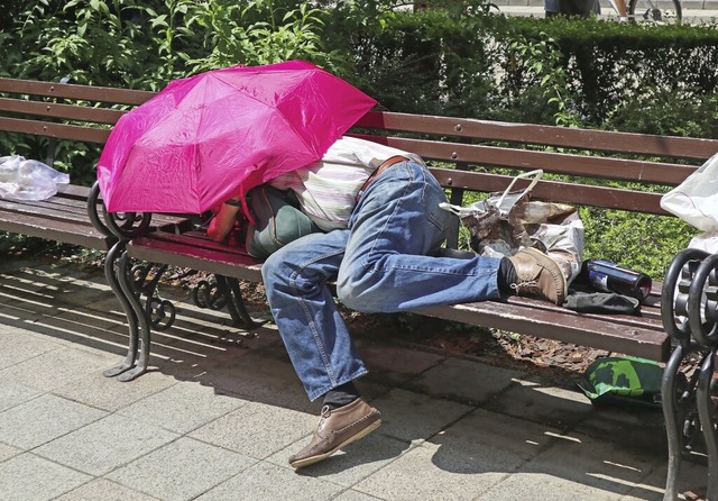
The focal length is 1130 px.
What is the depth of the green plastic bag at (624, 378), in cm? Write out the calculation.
Edge pixels: (576, 380), (661, 386)
True size ~ 33.0 cm
Apparent size = sqrt((661 - 576)**2 + (386 - 380)**2) = 85 px
Distance from the camera = focal length * true size / apparent size = 1130 * 33.0 / 85 = 438.7 cm
